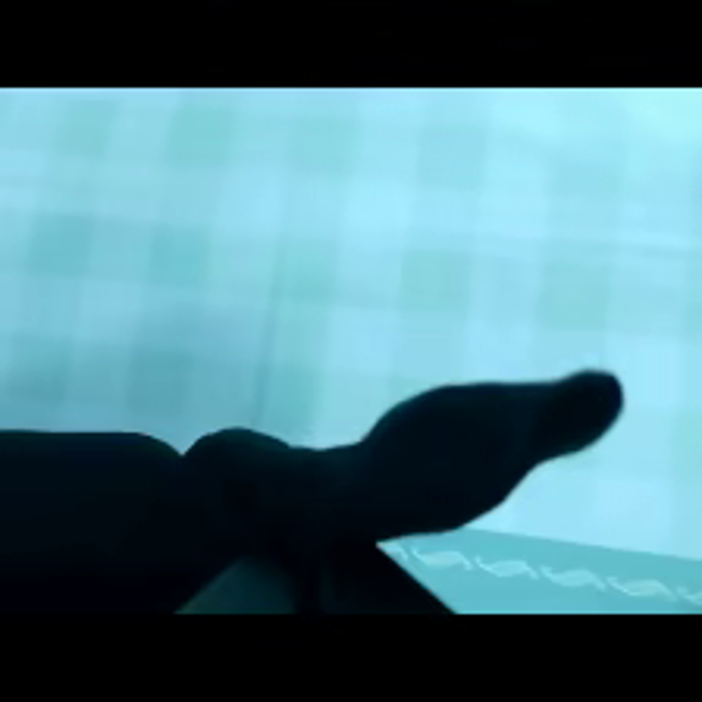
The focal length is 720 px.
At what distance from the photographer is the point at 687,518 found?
390 millimetres

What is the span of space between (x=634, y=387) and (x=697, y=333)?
45 mm

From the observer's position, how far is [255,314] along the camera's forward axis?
17.33 inches

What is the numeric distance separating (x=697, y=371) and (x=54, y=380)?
37.7cm

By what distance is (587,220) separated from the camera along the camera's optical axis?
0.417 meters

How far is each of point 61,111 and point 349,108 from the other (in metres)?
0.189

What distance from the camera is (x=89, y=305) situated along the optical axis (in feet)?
1.489

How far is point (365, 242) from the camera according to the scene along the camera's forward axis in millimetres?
435

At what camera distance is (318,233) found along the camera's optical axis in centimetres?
44.0

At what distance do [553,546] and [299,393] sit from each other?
16.8cm

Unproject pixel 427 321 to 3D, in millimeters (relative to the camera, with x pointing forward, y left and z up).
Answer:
(425, -73, 41)

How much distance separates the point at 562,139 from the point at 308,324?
185mm

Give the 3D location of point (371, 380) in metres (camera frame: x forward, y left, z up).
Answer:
(0.425, -0.039, 0.005)

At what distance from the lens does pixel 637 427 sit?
1.310 ft

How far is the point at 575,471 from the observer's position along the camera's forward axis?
1.316 feet

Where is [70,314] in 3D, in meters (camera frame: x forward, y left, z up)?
(0.454, 0.148, 0.048)

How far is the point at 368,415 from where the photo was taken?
0.423 meters

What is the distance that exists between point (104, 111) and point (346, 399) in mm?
247
